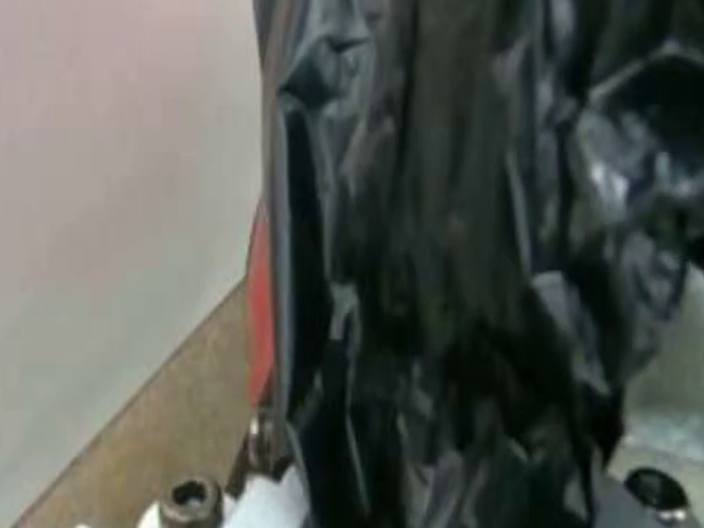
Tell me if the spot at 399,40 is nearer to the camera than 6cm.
No
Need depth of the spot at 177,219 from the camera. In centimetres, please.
37.2
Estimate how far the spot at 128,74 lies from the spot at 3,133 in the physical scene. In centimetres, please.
5.9
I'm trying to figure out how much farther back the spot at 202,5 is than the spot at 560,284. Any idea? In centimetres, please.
24.2
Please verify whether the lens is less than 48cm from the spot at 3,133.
Yes
